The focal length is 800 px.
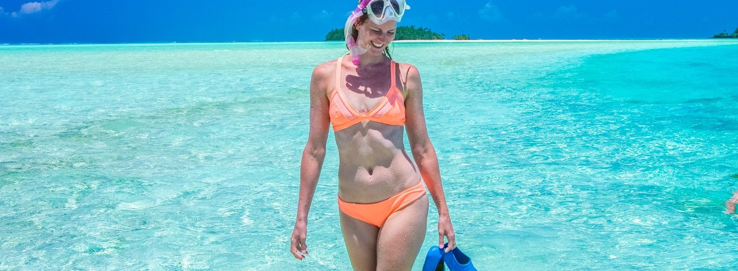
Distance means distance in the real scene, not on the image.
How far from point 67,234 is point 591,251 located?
4007 mm

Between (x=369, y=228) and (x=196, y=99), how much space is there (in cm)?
1459

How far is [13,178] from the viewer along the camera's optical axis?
8.74 metres

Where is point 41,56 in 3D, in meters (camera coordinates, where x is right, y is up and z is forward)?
(-22.59, 5.43, 57.00)

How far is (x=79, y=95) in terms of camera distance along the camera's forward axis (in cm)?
1934

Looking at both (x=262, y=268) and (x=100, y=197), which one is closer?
(x=262, y=268)

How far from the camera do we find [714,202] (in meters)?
7.11

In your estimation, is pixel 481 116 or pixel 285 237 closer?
pixel 285 237

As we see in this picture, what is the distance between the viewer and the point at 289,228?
6643 mm

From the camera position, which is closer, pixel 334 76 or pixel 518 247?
pixel 334 76

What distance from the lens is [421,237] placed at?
381 centimetres

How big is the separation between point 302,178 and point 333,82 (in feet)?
1.69

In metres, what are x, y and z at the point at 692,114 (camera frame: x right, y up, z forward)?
(5.93, 0.38, 14.37)

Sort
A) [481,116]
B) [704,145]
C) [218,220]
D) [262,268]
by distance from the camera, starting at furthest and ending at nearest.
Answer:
[481,116]
[704,145]
[218,220]
[262,268]

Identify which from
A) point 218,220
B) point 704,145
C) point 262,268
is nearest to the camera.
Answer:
point 262,268

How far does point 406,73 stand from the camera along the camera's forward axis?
3.67 metres

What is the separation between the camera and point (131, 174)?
893cm

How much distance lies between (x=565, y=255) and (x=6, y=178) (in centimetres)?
607

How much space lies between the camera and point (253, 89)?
21080 mm

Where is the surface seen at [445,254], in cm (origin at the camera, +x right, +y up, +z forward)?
(38, -59, 397)

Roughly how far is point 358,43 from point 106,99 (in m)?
15.7

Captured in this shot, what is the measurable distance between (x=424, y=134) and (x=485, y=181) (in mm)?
4670

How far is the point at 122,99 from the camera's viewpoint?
18201 mm
